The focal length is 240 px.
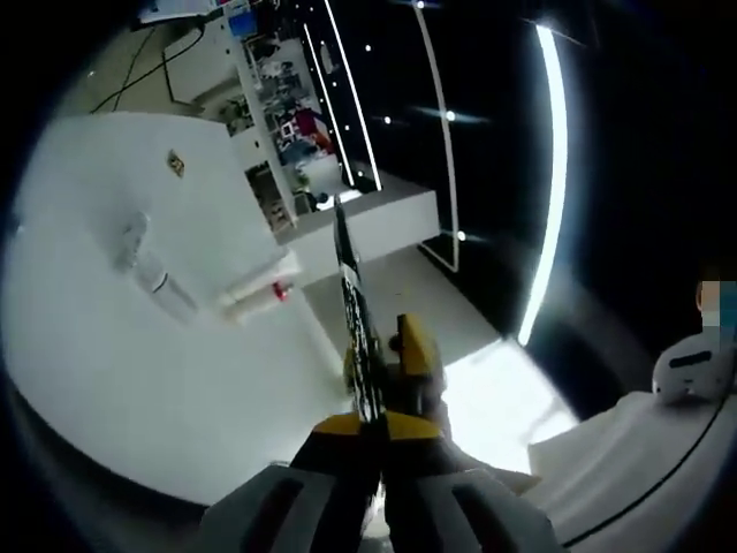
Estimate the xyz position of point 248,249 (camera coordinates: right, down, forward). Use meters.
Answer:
(-0.423, -0.167, 0.691)

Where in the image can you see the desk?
(104, 347)

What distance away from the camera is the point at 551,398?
6.693 feet

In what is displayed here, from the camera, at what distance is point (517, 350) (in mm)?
2549

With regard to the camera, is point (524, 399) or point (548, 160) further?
point (524, 399)

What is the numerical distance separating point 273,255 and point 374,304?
247.6 cm

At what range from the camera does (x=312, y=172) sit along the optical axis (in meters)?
5.484

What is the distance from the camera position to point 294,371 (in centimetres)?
69.6

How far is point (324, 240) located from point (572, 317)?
2884 millimetres

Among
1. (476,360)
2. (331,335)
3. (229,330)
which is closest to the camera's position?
(229,330)

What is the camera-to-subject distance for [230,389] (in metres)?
0.335

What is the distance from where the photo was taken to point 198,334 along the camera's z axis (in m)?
0.308

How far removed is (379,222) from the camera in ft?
9.380

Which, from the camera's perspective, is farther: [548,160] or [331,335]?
[331,335]

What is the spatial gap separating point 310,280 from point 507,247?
8.015 feet

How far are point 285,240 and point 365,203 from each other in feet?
3.613

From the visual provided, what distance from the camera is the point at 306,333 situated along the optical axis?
1079 millimetres

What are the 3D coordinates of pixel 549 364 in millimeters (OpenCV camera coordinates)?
(2018, 749, 2315)
